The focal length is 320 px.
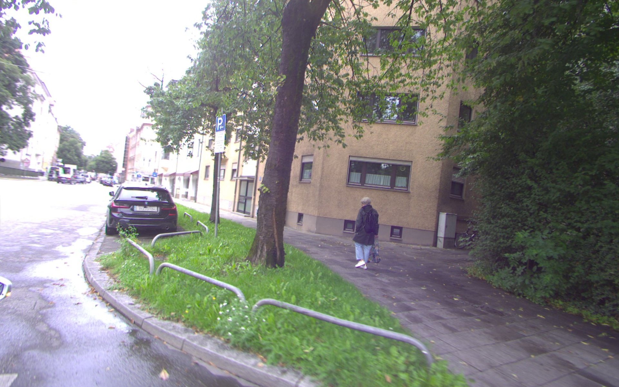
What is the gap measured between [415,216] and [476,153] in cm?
469

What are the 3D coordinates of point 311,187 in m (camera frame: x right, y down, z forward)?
(0.05, -0.64, 14.73)

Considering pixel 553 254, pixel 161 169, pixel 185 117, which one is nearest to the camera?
pixel 553 254

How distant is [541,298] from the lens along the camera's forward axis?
602cm

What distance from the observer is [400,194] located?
13492mm

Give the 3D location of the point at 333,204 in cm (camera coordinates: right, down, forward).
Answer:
(100, 12, 1411)

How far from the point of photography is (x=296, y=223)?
15.7 metres

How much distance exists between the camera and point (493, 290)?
6.60 metres

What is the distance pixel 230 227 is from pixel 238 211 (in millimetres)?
11749

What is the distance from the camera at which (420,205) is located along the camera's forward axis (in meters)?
13.3

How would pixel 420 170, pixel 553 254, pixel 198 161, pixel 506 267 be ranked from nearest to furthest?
pixel 553 254
pixel 506 267
pixel 420 170
pixel 198 161

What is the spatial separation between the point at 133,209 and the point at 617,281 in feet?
33.4

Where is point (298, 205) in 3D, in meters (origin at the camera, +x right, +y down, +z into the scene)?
(-0.63, 0.17, 15.65)

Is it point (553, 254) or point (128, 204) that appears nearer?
point (553, 254)

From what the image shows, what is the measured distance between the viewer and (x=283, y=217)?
542 centimetres

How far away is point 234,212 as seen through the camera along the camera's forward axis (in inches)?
898

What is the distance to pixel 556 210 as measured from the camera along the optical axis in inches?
244

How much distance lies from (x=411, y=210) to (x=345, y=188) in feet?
9.57

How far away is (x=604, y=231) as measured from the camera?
17.3ft

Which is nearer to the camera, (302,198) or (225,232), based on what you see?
(225,232)

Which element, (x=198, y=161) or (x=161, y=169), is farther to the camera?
(x=161, y=169)

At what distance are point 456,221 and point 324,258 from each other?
7.78 metres

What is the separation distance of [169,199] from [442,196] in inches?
410
